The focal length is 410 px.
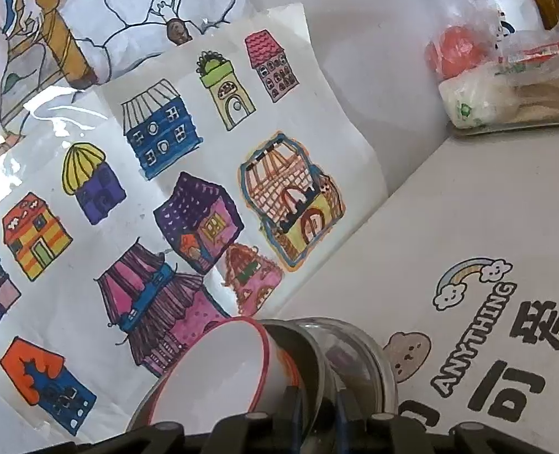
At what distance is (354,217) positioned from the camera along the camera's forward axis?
38.0 cm

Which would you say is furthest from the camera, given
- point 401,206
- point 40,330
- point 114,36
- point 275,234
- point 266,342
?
point 401,206

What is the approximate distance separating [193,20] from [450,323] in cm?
29.5

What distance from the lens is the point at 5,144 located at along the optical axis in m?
0.23

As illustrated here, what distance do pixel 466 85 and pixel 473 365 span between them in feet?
1.05

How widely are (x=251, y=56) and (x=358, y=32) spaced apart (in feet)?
0.45

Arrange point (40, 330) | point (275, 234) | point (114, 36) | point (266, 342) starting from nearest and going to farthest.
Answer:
point (266, 342)
point (40, 330)
point (114, 36)
point (275, 234)

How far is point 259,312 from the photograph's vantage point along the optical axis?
1.087 feet

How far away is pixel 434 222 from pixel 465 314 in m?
0.12

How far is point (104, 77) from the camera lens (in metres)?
0.27

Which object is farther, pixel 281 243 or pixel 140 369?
pixel 281 243

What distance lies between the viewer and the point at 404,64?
0.43m

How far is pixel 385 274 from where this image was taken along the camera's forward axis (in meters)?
0.30

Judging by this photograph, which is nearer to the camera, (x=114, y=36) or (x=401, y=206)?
(x=114, y=36)

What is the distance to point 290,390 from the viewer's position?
0.14 metres

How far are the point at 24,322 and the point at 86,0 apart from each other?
0.774 ft

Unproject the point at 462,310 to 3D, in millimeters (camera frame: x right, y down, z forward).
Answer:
(112, 49, 230)

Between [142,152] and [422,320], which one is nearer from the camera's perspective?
[422,320]

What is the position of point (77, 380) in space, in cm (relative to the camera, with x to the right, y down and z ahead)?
(-14.9, 10.3, 25.4)

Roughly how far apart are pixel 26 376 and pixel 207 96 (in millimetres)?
245

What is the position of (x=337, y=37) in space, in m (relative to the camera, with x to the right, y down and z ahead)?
(0.054, -0.194, 0.381)

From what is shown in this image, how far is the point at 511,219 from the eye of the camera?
0.901 feet

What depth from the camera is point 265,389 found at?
0.14 meters
